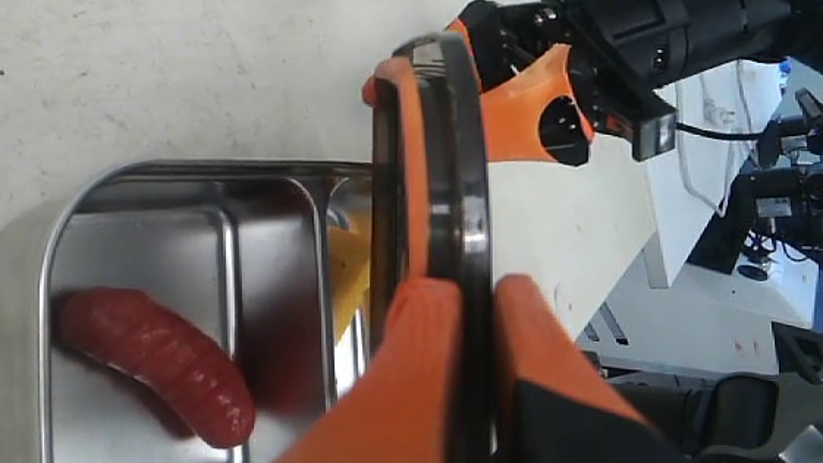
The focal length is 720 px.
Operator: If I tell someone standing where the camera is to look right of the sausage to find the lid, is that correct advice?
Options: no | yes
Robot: yes
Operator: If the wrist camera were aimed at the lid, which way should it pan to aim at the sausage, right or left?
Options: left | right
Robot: left
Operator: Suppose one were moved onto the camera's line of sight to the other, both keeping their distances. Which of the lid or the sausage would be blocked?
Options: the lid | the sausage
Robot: the sausage
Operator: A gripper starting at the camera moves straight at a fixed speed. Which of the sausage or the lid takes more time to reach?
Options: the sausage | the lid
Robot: the sausage
